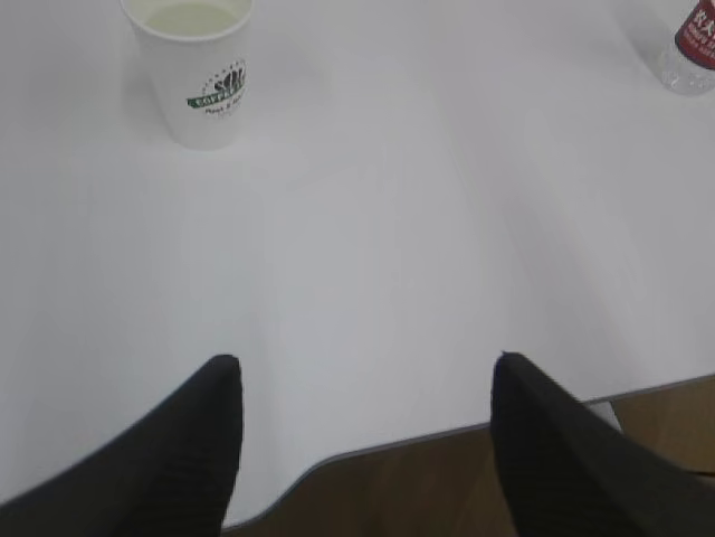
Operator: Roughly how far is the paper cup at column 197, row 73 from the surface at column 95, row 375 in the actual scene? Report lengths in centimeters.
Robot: Around 20.4 cm.
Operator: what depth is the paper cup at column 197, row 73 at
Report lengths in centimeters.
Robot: About 36.8 cm.
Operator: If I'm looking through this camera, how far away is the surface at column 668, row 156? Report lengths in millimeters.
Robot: Approximately 520 mm.
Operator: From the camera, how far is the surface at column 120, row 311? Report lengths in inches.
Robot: Somewhere near 14.4 in.
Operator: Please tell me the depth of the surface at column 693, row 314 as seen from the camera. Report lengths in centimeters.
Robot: About 43.1 cm from the camera.
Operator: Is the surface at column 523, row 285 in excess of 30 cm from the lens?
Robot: yes
